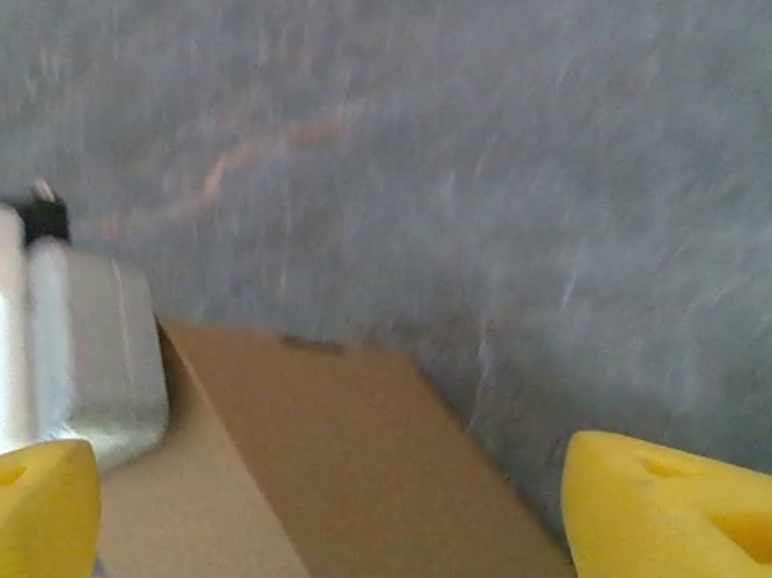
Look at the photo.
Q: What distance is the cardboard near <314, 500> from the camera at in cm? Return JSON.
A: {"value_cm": 14.7}
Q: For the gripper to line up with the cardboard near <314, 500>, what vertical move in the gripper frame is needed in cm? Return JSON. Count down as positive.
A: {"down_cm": 4.8}
